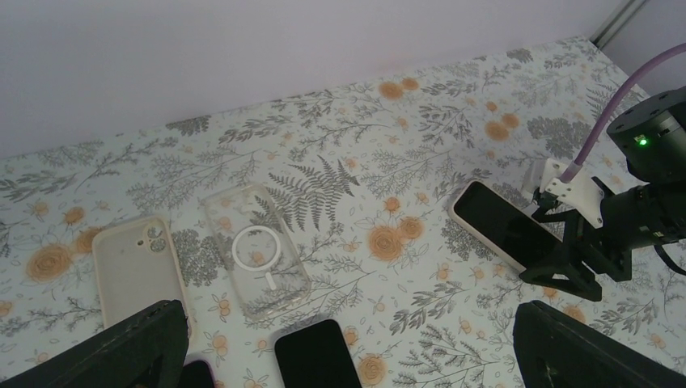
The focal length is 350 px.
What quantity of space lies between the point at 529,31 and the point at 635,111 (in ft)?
1.359

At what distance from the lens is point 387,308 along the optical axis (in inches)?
15.41

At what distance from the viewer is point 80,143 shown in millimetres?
437

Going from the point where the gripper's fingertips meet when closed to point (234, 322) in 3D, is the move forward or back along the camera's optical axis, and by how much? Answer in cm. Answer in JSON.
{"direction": "forward", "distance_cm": 26.5}

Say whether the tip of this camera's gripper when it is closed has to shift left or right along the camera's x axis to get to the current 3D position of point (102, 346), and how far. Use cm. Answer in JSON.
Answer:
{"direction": "left", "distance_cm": 4.8}

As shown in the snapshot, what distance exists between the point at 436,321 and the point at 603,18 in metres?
0.745

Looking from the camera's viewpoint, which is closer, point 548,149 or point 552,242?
point 552,242

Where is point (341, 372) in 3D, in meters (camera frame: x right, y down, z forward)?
(-0.003, 0.178, 0.346)

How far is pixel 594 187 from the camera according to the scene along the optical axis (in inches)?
14.52

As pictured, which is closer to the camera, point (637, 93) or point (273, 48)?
point (273, 48)

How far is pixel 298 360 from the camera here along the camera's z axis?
0.344 metres

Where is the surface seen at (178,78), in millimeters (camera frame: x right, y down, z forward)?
(-201, -139, 422)

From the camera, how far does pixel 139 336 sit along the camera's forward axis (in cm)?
7.5

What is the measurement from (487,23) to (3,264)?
72.3cm

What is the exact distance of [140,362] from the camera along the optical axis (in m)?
0.076

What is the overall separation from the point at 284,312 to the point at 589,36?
84.4 cm

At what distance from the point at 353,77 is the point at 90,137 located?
1.215ft

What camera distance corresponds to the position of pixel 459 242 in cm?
44.7

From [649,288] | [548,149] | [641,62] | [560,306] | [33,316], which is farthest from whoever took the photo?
[641,62]

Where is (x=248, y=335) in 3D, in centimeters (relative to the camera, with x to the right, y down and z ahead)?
(-9.8, 14.5, 35.6)

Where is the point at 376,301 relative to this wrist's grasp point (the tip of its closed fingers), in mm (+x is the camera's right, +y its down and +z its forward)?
(34, 88, 298)

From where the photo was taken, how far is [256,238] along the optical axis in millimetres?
409

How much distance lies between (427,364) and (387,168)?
9.75 inches

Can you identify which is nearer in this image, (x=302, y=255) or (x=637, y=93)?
(x=302, y=255)

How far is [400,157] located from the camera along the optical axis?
0.501 m

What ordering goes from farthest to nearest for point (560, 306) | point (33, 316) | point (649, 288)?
point (649, 288)
point (560, 306)
point (33, 316)

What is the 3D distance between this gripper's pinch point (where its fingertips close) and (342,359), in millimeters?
289
